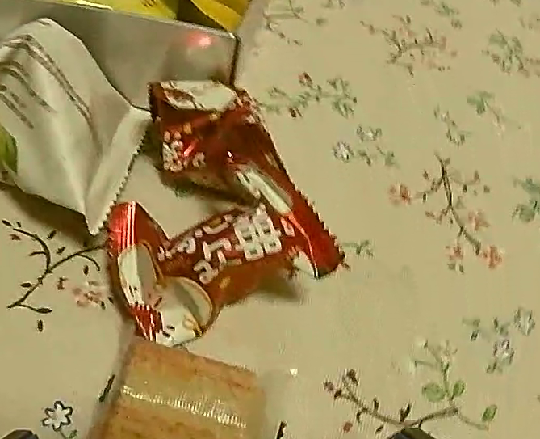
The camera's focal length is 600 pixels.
> Work out how far the spot at pixel column 394, row 369 is from the camera's viewpoint. Measure in centimetres. Roughly is fine.
Depth: 19cm.
> Range to the spot at pixel column 264, row 348? Measure in centimetres. Roughly is fine.
Estimated at 19cm.
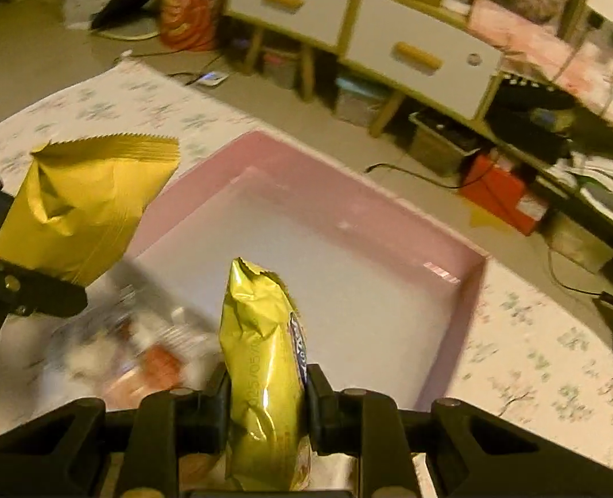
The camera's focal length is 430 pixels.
> Work out how far the spot at pixel column 115, row 98 is from the camera's viewpoint. Measure in centimetres. Roughly is fine.
Depth: 49cm.
> Range to the spot at pixel column 275, row 228? Measure in centimetres. Roughly is fine.
Estimated at 39cm.
